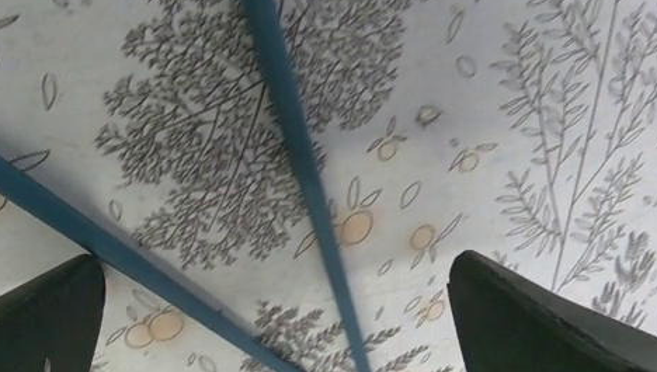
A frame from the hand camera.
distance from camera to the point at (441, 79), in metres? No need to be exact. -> About 0.16 metres.
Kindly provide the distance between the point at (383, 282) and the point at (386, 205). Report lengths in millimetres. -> Straight line: 29 millimetres.
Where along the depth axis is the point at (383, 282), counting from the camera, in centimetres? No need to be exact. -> That's 19 centimetres.
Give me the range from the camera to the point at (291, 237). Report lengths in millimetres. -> Roughly 167 millimetres.
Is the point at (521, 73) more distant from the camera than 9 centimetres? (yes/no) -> Yes
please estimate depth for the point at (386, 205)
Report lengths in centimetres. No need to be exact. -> Maybe 18 centimetres.
